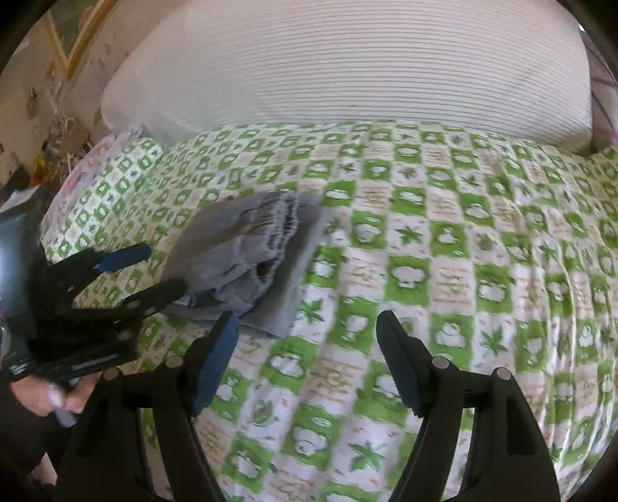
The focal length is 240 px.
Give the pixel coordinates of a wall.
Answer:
(30, 89)

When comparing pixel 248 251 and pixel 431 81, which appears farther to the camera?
pixel 431 81

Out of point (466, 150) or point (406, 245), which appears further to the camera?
point (466, 150)

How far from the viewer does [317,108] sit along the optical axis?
386mm

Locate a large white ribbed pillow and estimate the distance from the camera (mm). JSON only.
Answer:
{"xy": [347, 69], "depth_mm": 307}

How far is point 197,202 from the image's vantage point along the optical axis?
1.171 feet

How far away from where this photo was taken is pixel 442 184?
218 millimetres

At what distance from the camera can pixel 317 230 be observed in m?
0.220

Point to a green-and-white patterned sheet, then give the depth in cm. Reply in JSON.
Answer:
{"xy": [425, 270], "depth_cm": 17.5}

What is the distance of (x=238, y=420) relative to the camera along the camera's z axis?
0.142 metres

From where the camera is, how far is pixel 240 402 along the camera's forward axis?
0.495 feet

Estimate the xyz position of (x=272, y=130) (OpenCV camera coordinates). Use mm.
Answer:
(-65, -241, 412)

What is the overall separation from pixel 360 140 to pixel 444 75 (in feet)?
0.653

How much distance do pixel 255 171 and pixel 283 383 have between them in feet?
0.970

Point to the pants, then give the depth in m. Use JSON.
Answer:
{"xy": [247, 266], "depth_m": 0.188}

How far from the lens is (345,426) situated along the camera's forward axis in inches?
4.84

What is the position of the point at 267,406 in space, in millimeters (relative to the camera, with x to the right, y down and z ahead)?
(-28, 108, 145)

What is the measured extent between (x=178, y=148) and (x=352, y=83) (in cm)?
46.1

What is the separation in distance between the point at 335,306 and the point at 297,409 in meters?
0.085

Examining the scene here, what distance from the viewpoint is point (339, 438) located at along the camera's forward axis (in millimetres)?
118

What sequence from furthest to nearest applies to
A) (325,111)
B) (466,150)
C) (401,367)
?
(325,111)
(466,150)
(401,367)
